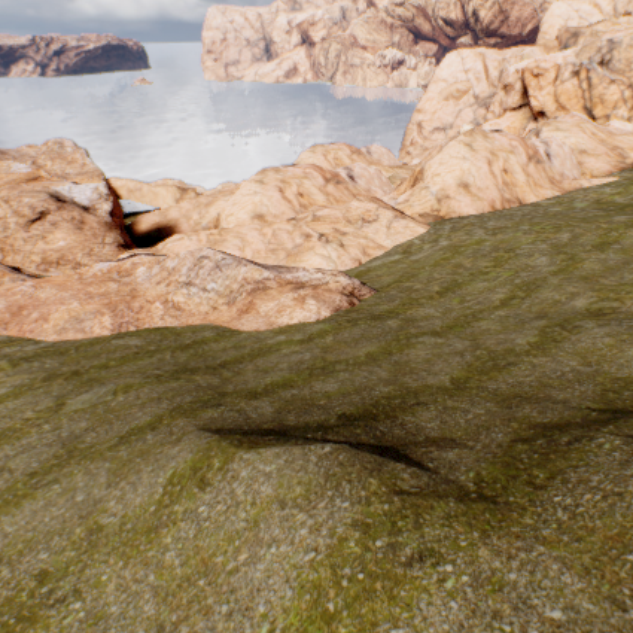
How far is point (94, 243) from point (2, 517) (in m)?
29.8

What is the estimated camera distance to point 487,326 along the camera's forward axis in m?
14.2

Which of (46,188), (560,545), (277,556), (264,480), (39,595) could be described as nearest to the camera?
(560,545)

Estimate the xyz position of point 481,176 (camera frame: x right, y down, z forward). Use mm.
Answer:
(12081, -10265, 32664)

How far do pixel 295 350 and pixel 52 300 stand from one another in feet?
42.4

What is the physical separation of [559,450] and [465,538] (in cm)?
219

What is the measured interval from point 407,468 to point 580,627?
2.70 metres

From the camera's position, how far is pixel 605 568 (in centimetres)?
427

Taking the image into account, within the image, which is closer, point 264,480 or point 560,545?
point 560,545

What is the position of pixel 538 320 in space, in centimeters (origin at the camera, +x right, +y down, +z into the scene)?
(668, 10, 1368)

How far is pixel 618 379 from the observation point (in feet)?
30.0

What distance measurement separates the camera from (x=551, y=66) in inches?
2503

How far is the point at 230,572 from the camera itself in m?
5.69

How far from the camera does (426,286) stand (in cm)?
1993

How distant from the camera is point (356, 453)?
6.37 metres

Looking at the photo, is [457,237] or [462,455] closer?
[462,455]

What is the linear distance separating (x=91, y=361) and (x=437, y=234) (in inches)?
745

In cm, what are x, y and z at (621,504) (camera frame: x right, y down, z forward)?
(316, 192, 479)

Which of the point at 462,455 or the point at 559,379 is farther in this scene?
the point at 559,379

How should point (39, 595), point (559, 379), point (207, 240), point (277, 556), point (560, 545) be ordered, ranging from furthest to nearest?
point (207, 240)
point (559, 379)
point (39, 595)
point (277, 556)
point (560, 545)

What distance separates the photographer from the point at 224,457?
6979 millimetres

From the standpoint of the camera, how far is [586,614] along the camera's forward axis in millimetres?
3962

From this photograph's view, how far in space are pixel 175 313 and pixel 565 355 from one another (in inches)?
588
